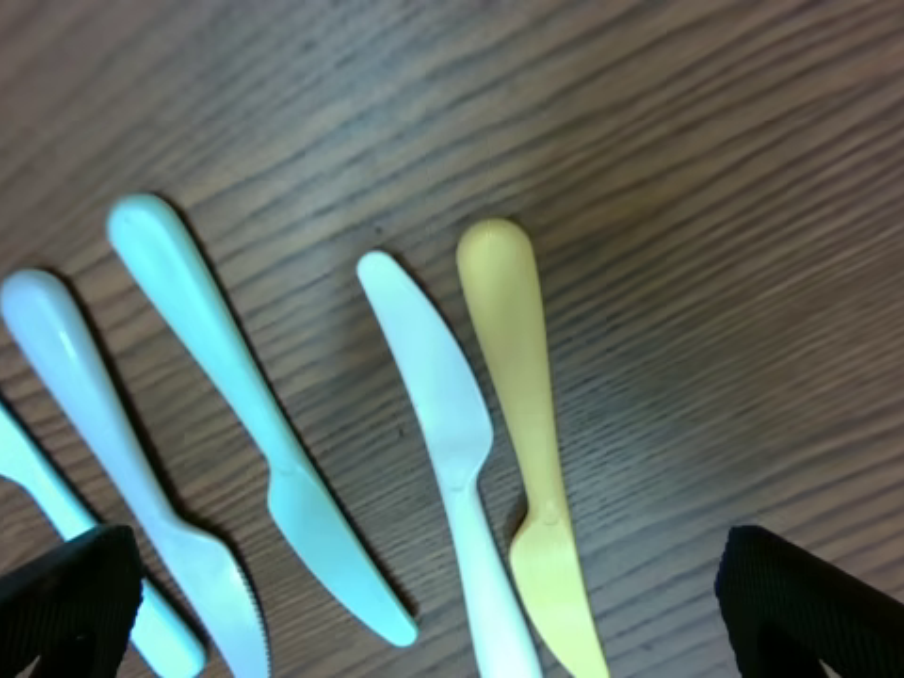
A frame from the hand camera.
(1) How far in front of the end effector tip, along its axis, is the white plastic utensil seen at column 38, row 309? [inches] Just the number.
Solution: 4.0
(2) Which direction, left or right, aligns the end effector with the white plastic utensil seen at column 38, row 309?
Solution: left
